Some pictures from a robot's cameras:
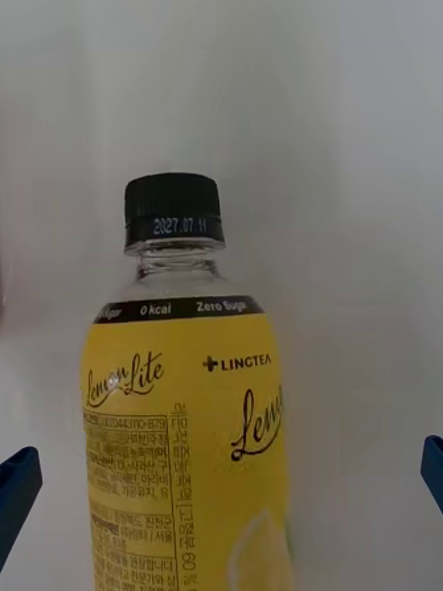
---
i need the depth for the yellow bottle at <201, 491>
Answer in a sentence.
The camera is separated from the yellow bottle at <201, 491> by 13.6 centimetres.
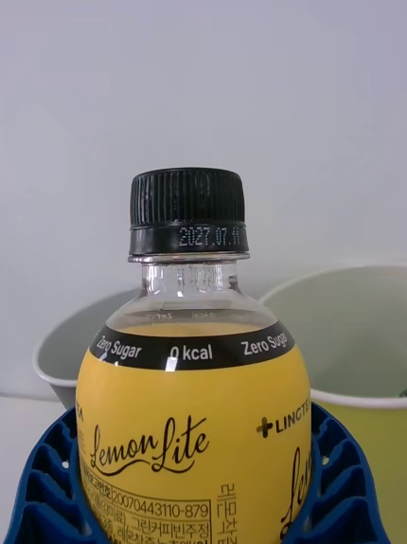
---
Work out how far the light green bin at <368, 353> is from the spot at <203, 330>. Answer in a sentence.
A string stretched from the light green bin at <368, 353> to the spot at <203, 330> would measure 35.9 centimetres.
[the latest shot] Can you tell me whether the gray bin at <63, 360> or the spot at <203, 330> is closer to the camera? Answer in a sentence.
In the depth comparison of the gray bin at <63, 360> and the spot at <203, 330>, the closer one is the spot at <203, 330>.
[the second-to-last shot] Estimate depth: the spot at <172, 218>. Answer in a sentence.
The distance between the lens and the spot at <172, 218> is 15.4 centimetres.
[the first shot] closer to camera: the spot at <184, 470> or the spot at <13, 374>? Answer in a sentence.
In the comparison between the spot at <184, 470> and the spot at <13, 374>, the closer to the camera is the spot at <184, 470>.
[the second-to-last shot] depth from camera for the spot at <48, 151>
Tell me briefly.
The spot at <48, 151> sits 21.1 centimetres from the camera.
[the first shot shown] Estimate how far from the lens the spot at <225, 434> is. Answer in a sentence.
Along the camera's viewing axis, the spot at <225, 434> is 13.8 centimetres out.
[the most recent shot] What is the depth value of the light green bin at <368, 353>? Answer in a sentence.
The z-distance from the camera to the light green bin at <368, 353> is 39.6 centimetres.
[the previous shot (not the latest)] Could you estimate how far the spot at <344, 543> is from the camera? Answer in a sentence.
The camera is separated from the spot at <344, 543> by 19.3 centimetres.
